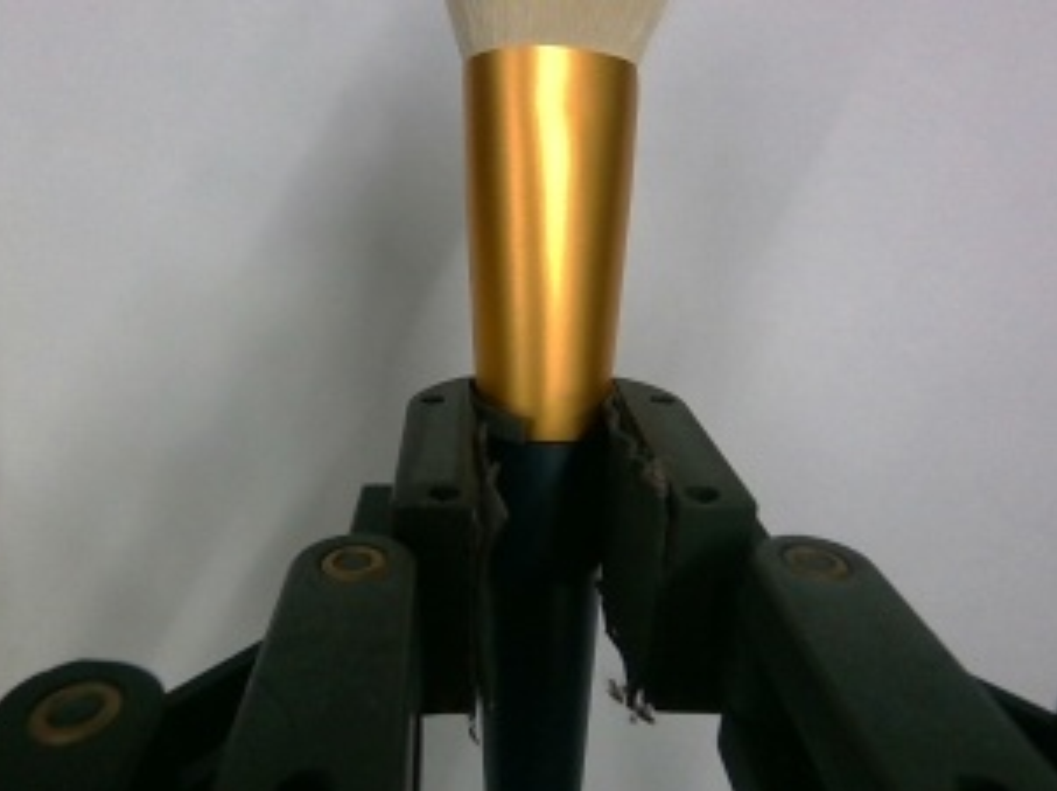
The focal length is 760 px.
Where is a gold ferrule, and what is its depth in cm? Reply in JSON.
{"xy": [547, 96], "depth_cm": 7.5}
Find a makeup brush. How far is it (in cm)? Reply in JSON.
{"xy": [554, 50], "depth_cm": 7.4}
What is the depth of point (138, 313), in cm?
17.2
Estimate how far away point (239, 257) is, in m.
0.170
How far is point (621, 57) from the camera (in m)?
0.078
